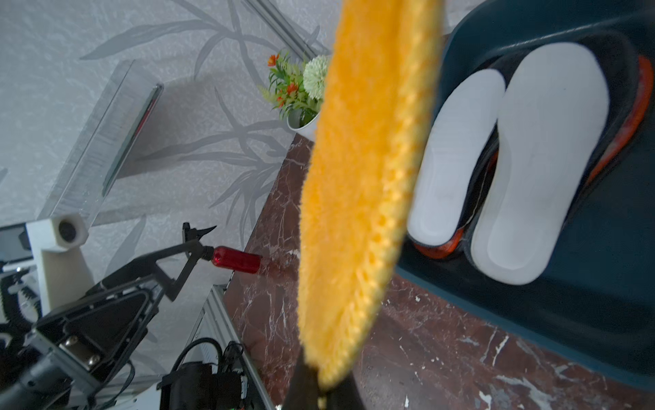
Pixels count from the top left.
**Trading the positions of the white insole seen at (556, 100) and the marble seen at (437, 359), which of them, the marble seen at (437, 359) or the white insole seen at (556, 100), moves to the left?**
the white insole

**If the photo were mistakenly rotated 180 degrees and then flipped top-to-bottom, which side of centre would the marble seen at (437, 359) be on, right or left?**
left

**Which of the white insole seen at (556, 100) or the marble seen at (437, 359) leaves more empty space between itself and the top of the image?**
the marble

